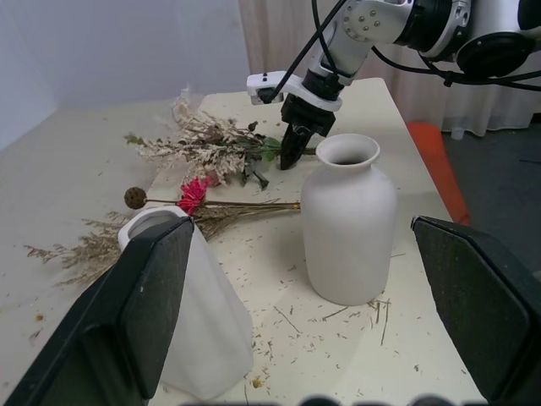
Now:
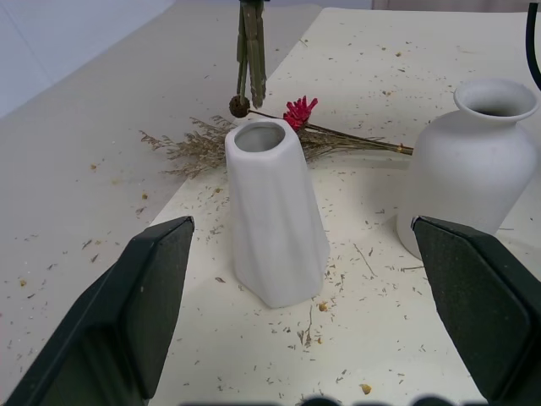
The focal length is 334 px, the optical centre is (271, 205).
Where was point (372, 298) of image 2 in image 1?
[302, 356]
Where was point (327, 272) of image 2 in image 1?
[254, 344]
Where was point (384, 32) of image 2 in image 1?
[261, 108]
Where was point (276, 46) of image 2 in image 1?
[166, 134]
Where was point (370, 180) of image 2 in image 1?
[276, 240]
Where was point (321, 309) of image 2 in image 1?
[255, 385]
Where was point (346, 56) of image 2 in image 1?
hidden
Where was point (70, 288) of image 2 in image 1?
out of view
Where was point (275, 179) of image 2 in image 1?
hidden
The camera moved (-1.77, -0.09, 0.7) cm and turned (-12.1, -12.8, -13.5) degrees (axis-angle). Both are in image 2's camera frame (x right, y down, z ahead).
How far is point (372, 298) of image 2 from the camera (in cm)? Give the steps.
In image 1: (302, 356)
Lens distortion: small
Corrected for the turn = (302, 356) rotated by (12.1, 12.8, 13.5) degrees = (347, 293)
Shift in x = 347 - 372 = -25 px
Pixels from centre = 347 - 271 = 76 px
Depth = (focal length * move right - pixels from centre * move ahead) / shift = (334 * (-1.77) - 76 * 0.7) / (-25) = (-591.18 - 53.2) / (-25) = -644.38 / (-25) = 25.8 cm
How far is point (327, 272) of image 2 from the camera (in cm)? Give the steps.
In image 1: (254, 344)
Lens distortion: small
Corrected for the turn = (254, 344) rotated by (12.1, 12.8, 13.5) degrees = (305, 269)
Shift in x = 305 - 327 = -22 px
Pixels from centre = 305 - 271 = 34 px
Depth = (focal length * move right - pixels from centre * move ahead) / shift = (334 * (-1.77) - 34 * 0.7) / (-22) = (-591.18 - 23.8) / (-22) = -614.98 / (-22) = 28.0 cm
